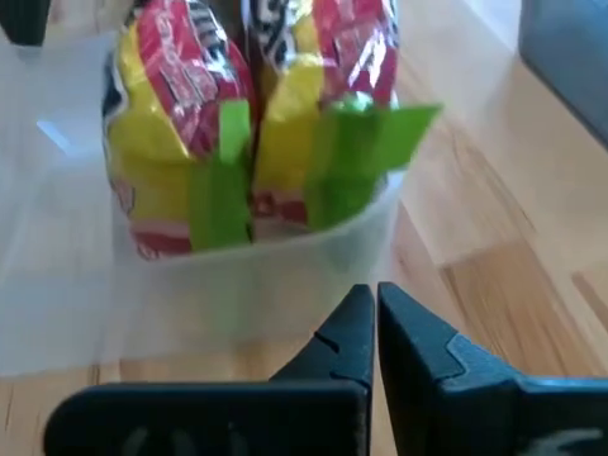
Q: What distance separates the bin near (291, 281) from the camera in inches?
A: 6.7 inches
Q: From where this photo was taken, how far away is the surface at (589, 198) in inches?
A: 6.3 inches
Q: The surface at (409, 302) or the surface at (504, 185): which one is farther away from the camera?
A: the surface at (504, 185)
